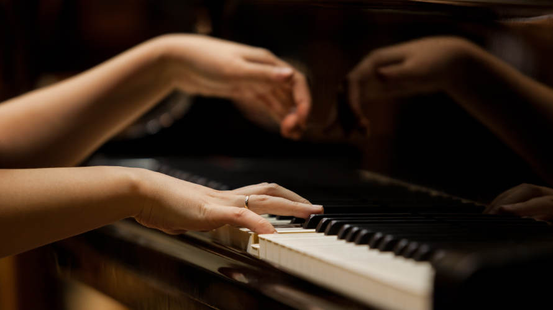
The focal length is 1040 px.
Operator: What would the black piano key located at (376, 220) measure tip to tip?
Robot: Approximately 9.3 cm
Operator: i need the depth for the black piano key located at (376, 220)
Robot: Approximately 83.9 cm
